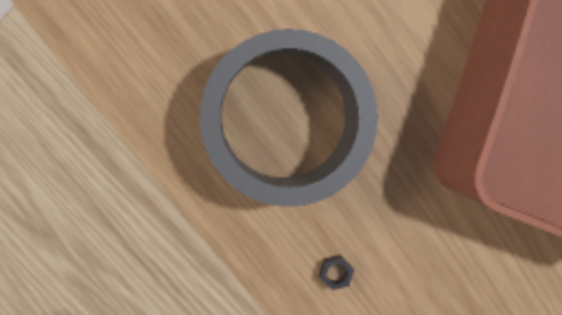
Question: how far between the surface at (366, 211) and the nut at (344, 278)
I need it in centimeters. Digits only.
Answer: 4.5

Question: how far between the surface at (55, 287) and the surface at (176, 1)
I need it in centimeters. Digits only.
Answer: 20.0

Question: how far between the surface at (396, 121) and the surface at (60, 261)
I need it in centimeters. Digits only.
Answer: 23.3

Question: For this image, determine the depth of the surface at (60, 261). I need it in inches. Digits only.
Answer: 15.7

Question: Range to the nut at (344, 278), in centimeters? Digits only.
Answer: 40.3

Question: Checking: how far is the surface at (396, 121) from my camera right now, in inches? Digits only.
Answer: 15.9

